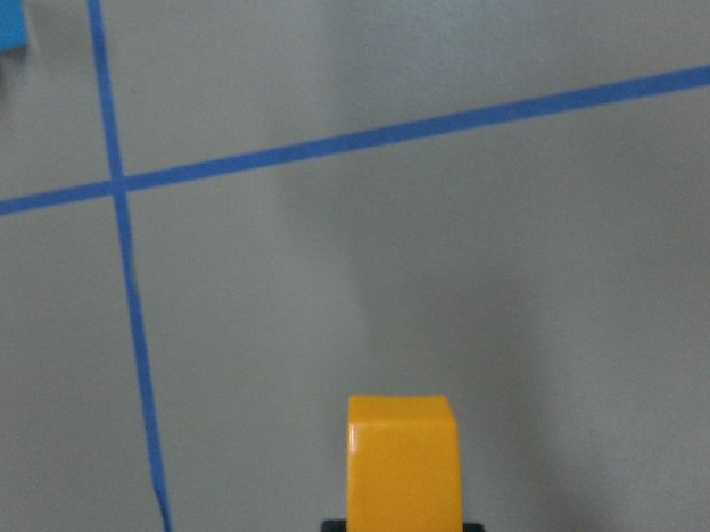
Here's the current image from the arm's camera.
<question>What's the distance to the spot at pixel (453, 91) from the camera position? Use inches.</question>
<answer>Roughly 11.5 in</answer>
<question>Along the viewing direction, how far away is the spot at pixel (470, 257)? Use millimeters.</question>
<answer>Roughly 295 mm</answer>
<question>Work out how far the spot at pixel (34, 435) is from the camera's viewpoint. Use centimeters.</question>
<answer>Roughly 36.6 cm</answer>
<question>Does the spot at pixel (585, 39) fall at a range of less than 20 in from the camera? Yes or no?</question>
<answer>Yes</answer>
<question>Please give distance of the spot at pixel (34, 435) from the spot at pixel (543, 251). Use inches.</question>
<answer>Roughly 14.1 in</answer>
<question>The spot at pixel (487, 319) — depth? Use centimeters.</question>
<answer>Roughly 29.5 cm</answer>
